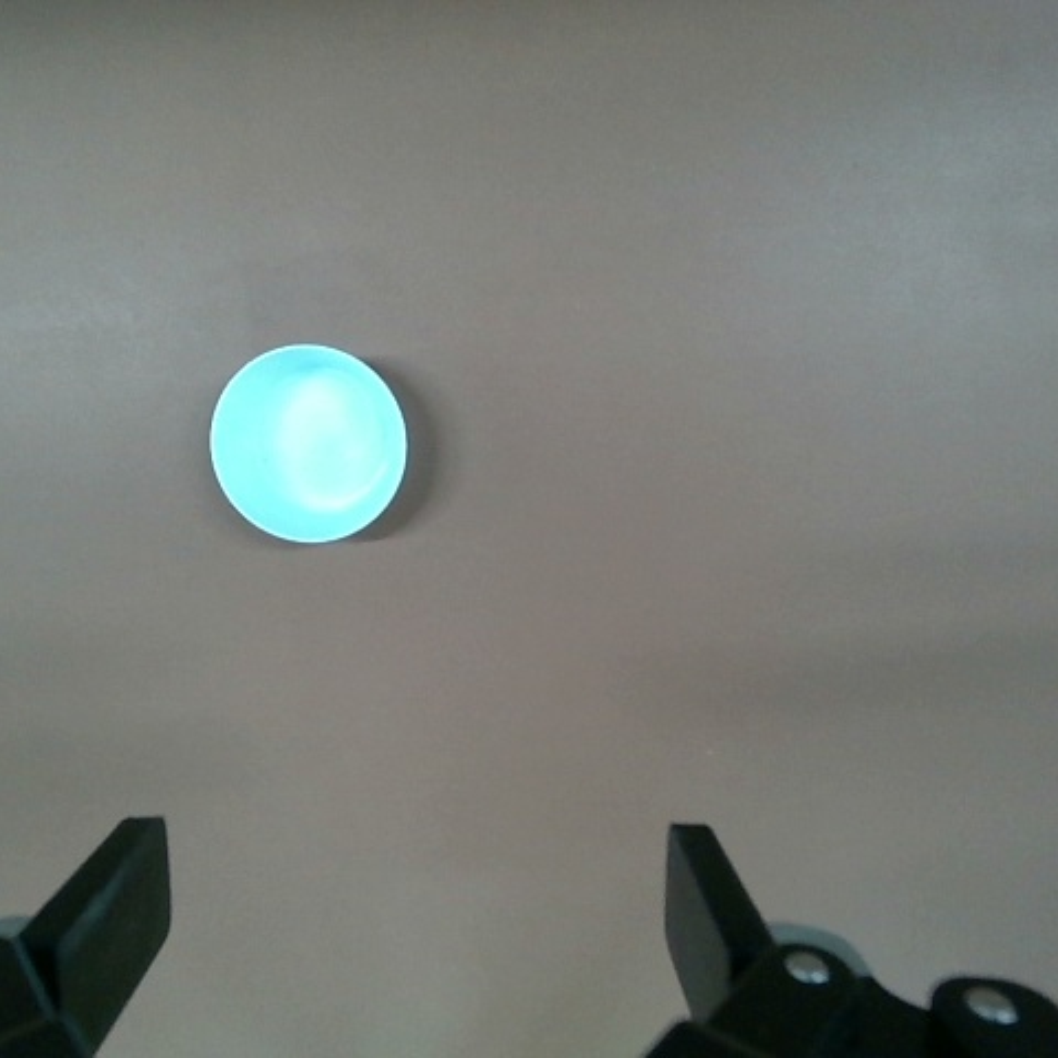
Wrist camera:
Query: Range to the blue bowl? Report lengths in cm.
Result: 55.4
Query: The blue bowl: how wide? Report lengths in cm.
Result: 12.1
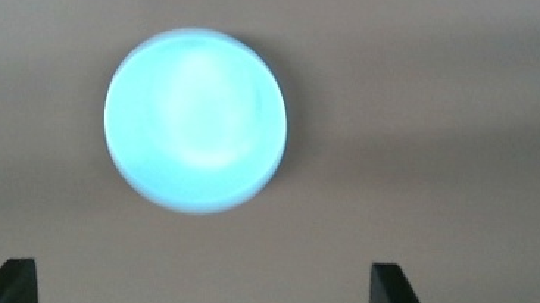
Query: Range to the blue bowl? Report lengths in cm.
Result: 41.2
